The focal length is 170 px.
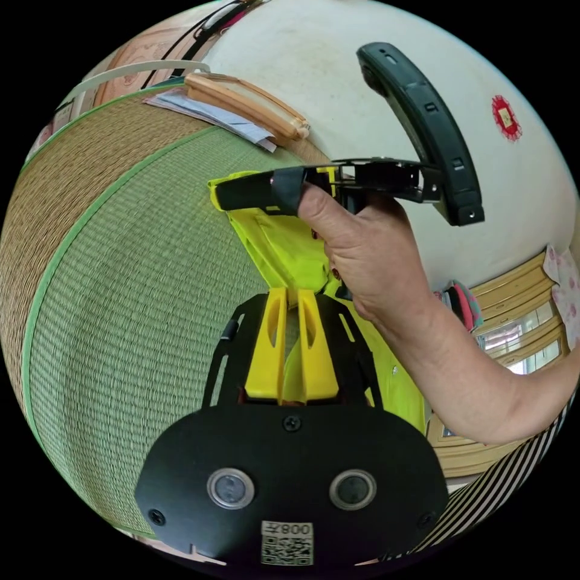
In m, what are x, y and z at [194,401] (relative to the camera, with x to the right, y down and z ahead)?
(-0.078, 0.084, 0.106)

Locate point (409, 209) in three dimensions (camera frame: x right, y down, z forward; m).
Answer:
(0.627, -0.459, 0.714)

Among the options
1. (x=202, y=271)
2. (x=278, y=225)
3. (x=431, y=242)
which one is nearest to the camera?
(x=202, y=271)

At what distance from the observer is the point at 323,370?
0.069 metres

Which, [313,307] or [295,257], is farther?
[295,257]

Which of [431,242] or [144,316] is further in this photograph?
[431,242]

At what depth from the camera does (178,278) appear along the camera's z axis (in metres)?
0.127

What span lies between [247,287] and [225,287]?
0.081 ft

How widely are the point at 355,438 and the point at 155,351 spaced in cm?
13.5

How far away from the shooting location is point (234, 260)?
0.563 ft

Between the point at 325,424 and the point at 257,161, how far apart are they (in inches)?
14.57

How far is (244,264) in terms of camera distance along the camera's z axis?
0.587 feet

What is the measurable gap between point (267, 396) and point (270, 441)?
2.1 cm

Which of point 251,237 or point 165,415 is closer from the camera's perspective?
point 165,415

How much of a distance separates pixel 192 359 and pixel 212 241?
0.380ft

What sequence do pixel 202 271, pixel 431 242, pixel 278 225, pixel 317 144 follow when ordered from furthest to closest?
pixel 431 242 > pixel 317 144 > pixel 278 225 > pixel 202 271

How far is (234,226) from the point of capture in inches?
7.16

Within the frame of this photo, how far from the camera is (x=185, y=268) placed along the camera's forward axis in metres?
0.134

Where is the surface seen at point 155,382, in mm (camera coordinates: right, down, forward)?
(-100, 64, 90)

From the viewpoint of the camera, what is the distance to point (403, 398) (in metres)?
0.339

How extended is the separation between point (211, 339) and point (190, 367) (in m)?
0.030

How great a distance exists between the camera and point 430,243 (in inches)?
33.90

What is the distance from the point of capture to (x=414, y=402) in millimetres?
385
